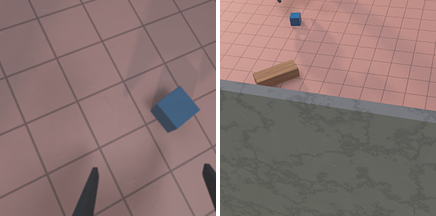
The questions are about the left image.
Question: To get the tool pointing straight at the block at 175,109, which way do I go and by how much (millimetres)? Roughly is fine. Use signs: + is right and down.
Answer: (26, -20)

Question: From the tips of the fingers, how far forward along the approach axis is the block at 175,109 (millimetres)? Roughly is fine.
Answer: 52

